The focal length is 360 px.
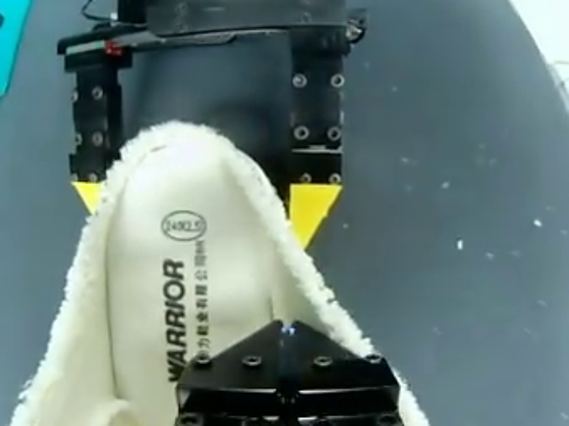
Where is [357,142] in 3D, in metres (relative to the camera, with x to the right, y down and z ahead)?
(0.037, -0.035, 0.173)

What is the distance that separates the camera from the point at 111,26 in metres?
0.131

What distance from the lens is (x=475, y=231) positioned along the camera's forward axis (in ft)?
0.532

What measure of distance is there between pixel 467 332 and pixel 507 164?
0.306 feet

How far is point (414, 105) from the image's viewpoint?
177 millimetres

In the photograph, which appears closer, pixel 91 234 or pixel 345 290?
pixel 91 234

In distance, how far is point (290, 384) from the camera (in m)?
0.078

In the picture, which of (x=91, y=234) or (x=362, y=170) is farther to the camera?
(x=362, y=170)

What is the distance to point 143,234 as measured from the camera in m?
0.136

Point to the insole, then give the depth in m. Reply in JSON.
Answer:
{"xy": [179, 308], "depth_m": 0.134}

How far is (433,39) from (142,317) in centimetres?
21.7

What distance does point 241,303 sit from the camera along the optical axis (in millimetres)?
136

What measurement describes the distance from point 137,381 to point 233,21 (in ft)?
0.471

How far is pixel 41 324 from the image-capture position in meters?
0.158

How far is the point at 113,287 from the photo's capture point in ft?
0.430

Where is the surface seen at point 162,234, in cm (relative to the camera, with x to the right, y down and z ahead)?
(-4.9, 0.9, 13.7)

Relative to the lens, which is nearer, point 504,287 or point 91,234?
point 91,234

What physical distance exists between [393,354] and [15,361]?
21.0 centimetres
